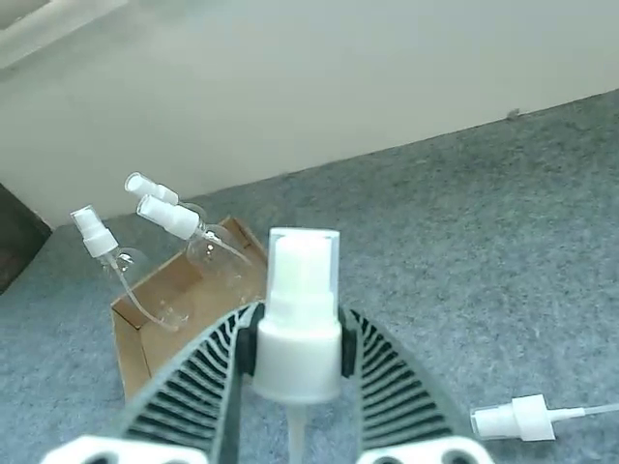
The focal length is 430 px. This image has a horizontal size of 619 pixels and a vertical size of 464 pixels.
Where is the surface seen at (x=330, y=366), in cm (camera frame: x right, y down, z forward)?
(0.2, 3.4, 11.0)

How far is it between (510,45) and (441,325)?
261 millimetres

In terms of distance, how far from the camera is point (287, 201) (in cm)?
50.7

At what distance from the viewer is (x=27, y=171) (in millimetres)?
655

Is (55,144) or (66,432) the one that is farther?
(55,144)

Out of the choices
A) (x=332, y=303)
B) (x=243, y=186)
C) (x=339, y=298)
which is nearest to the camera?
(x=332, y=303)

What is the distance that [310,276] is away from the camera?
11.5 cm

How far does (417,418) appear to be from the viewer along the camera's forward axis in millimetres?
86

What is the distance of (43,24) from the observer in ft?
1.478

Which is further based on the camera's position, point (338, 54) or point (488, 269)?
point (338, 54)

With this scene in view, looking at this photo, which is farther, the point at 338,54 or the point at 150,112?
the point at 150,112

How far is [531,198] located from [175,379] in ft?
1.119

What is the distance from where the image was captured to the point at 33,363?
1.626 ft

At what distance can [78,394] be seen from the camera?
1.402ft

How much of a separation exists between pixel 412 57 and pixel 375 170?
0.118 m

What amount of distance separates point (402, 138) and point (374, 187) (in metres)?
0.071

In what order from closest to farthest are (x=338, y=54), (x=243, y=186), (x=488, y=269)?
(x=488, y=269)
(x=338, y=54)
(x=243, y=186)

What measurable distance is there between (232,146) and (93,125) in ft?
0.614

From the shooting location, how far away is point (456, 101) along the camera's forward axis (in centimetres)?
44.0

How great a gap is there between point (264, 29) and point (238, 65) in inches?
2.00

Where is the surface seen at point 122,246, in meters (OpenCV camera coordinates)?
(-0.275, 0.019, 0.607)

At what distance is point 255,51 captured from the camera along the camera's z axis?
446 mm

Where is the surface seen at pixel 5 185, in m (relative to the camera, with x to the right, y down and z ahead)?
(-0.498, -0.075, 0.689)
